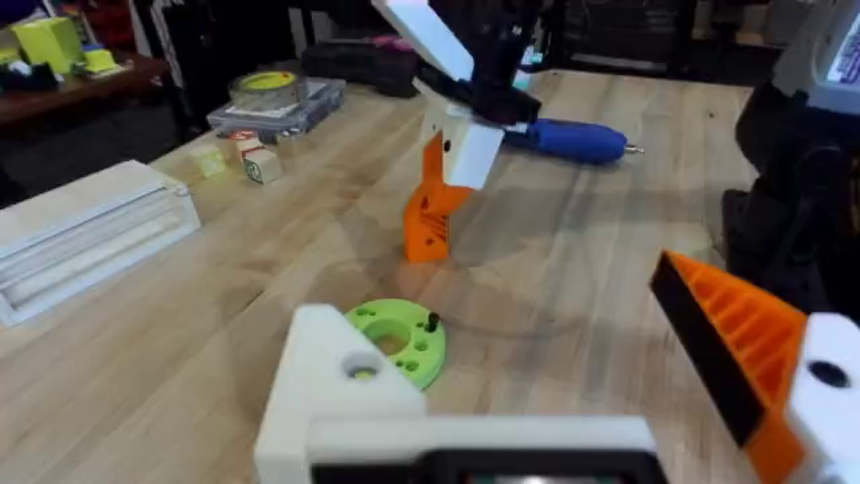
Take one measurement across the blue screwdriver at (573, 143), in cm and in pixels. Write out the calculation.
True span: about 4.5 cm
Endpoints: (571, 160), (577, 123)
Span in the image = sqrt((577 - 571)^2 + (160 - 123)^2) = 37 px
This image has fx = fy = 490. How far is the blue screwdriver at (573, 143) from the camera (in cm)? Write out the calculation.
Depth = focal length * true span / span in the image = 490 * 4.5 / 37 = 59.6 cm
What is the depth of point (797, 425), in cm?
10.3
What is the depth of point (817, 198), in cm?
34.2
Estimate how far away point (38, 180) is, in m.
2.407
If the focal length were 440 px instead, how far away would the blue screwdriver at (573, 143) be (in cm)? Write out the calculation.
Depth = focal length * true span / span in the image = 440 * 4.5 / 37 = 53.5 cm
